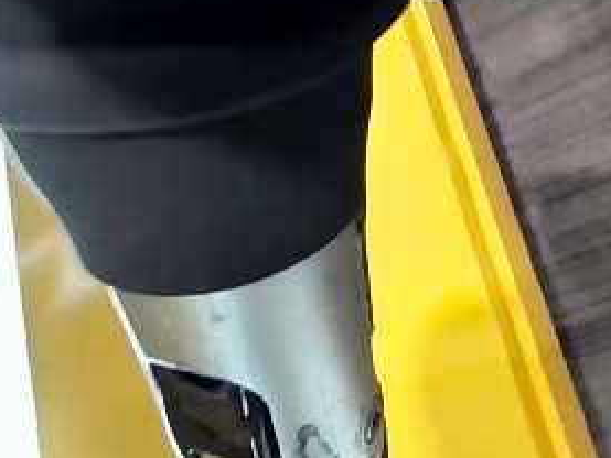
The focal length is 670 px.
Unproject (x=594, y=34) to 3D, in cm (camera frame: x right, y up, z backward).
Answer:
(27.0, 18.2, -57.6)

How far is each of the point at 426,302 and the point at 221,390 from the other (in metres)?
0.379

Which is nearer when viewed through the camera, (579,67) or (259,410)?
(259,410)

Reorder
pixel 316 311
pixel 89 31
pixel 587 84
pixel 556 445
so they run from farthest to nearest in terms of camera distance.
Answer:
pixel 587 84 → pixel 556 445 → pixel 316 311 → pixel 89 31

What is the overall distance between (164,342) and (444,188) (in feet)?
1.266

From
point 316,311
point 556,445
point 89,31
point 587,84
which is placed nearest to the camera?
point 89,31

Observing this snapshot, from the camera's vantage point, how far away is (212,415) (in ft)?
0.266

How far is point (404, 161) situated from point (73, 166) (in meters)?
0.410

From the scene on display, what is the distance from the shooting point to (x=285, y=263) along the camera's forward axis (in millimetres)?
68

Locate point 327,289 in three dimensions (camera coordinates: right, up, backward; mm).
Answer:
(3, -6, -73)

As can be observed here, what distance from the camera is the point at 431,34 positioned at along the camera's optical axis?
464 millimetres

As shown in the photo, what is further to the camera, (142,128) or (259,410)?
(259,410)

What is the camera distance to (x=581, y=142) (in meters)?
0.584

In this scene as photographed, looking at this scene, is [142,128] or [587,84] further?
[587,84]

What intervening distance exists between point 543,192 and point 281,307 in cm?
58.0

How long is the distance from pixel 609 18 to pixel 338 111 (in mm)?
605

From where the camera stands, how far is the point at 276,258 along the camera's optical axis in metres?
0.067

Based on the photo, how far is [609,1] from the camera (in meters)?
0.567

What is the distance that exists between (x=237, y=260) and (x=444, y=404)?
396 mm

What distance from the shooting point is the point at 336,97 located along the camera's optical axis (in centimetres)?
6.1

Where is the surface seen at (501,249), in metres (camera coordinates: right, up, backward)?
(0.126, -0.014, -0.423)

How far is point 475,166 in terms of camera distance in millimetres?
440

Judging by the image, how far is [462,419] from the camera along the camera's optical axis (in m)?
0.428
